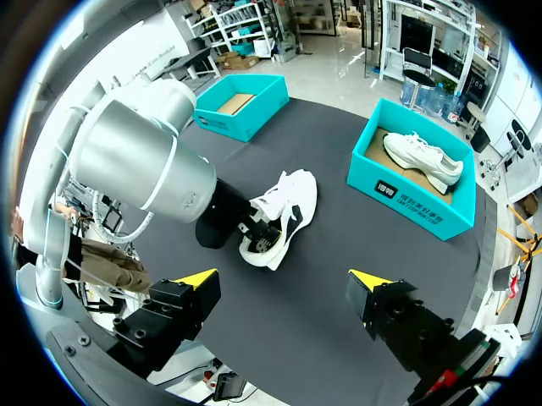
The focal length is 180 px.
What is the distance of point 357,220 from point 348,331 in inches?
11.77

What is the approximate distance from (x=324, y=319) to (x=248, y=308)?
20.2cm

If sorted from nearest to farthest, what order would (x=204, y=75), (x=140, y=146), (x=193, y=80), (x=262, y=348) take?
1. (x=140, y=146)
2. (x=262, y=348)
3. (x=193, y=80)
4. (x=204, y=75)

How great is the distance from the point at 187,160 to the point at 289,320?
420 millimetres

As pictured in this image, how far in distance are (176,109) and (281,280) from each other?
442 mm

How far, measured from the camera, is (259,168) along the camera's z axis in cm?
58.0

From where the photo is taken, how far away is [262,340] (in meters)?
0.377

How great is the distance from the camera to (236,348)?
37.6 cm

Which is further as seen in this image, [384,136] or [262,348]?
[384,136]

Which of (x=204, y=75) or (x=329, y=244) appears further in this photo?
(x=204, y=75)

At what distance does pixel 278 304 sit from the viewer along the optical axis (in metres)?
0.410

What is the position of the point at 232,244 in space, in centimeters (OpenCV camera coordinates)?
(-15.2, 10.5, 49.8)

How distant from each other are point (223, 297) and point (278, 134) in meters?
0.578

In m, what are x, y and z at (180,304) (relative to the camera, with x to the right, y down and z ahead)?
(-0.046, 0.043, 0.061)

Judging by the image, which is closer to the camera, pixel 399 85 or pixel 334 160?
pixel 334 160

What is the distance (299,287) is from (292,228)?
15.1cm

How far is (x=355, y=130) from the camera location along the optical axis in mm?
568

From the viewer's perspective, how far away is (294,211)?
17.16 inches

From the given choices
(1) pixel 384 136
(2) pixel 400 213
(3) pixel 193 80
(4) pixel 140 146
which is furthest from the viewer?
(3) pixel 193 80

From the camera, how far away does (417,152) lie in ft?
1.313

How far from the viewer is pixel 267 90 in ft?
1.848

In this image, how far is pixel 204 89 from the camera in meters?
1.129

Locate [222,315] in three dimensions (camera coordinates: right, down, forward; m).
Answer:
(-0.178, 0.307, 0.421)
